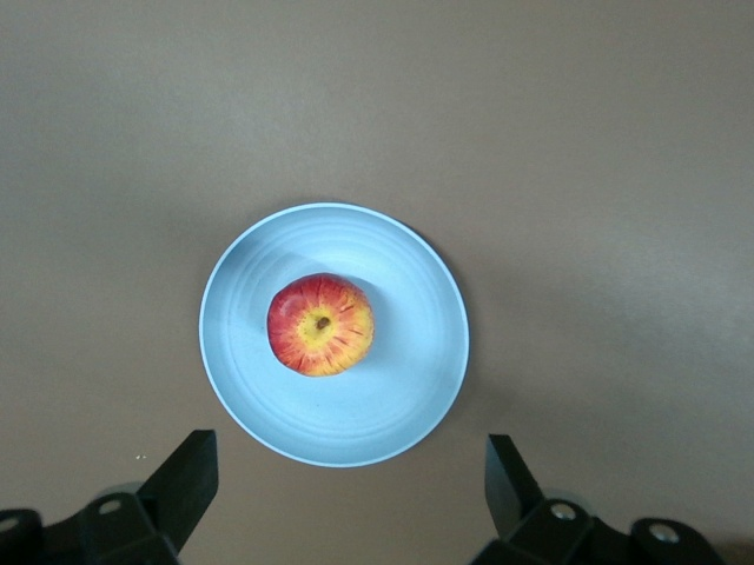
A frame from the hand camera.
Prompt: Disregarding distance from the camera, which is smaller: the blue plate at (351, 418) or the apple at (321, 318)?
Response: the apple

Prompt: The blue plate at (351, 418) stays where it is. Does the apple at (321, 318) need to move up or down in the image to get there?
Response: down

